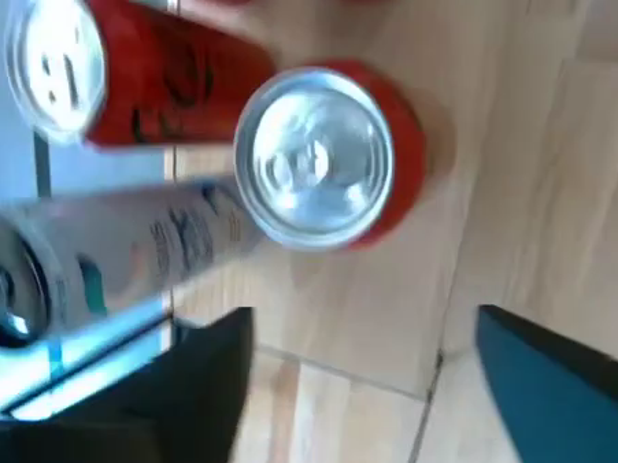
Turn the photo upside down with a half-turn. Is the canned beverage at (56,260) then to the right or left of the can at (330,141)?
right
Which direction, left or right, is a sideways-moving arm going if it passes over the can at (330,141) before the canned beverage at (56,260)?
left
